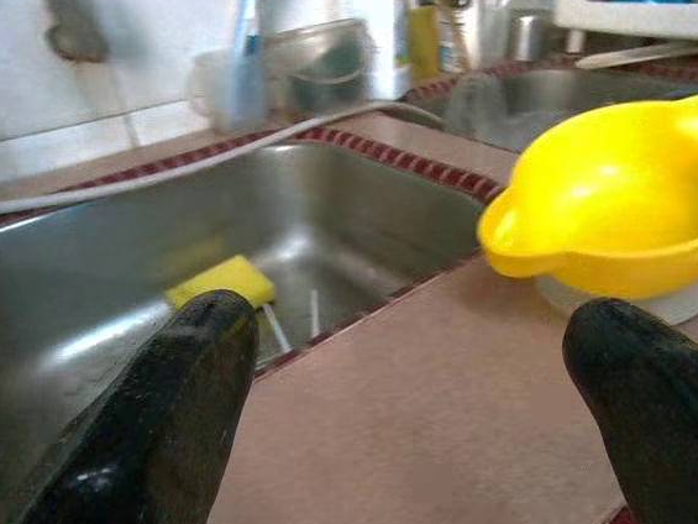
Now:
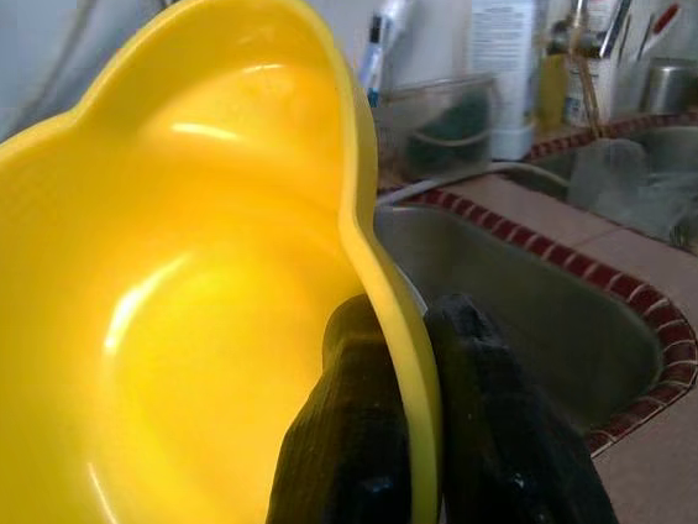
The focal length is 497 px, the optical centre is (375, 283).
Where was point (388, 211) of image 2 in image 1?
[277, 149]
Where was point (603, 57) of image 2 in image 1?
[465, 6]
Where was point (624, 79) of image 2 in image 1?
[488, 28]
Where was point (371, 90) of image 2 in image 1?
[248, 34]
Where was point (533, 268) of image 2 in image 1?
[403, 181]
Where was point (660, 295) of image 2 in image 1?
[496, 184]
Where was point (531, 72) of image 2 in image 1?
[397, 17]
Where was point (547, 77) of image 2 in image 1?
[419, 26]
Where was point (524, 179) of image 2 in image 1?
[403, 117]
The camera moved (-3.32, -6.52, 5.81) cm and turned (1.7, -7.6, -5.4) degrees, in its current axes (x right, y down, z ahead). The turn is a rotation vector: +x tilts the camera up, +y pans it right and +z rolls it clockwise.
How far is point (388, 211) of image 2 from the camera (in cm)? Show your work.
In image 1: (277, 149)
Lens distortion: small
Corrected for the turn = (277, 149) rotated by (-1.7, 7.6, 5.4) degrees = (356, 161)
Disparity in y = 161 − 211 = -50 px
Pixels from centre = 161 − 283 = -122 px
Depth = (focal length × move down − pixels from centre × move ahead) / disparity = (497 × (-6.52) − (-122) × 5.81) / (-50) = (-3240.44 − (-708.82)) / (-50) = -2531.62 / (-50) = 50.6 cm
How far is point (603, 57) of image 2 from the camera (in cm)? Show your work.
In image 1: (465, 6)
Lens distortion: small
Corrected for the turn = (465, 6) rotated by (-1.7, 7.6, 5.4) degrees = (559, 28)
Disparity in x = 559 − 603 = -44 px
Pixels from centre = 559 − 375 = 184 px
Depth = (focal length × move right − pixels from centre × move ahead) / disparity = (497 × (-3.32) − 184 × 5.81) / (-44) = (-1650.04 − 1069.04) / (-44) = -2719.08 / (-44) = 61.8 cm
